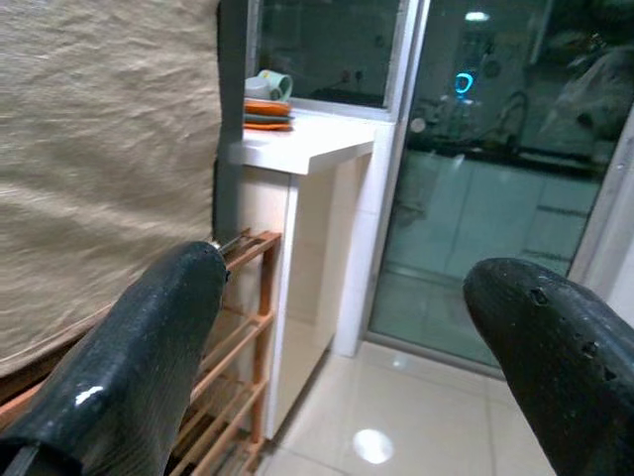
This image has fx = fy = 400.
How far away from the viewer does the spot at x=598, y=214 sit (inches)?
40.0
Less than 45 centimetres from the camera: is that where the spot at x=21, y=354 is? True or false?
True.
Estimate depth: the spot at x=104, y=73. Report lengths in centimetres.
35.4
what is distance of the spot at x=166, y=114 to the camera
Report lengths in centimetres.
42.7
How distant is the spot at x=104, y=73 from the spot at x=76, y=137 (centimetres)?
6.2
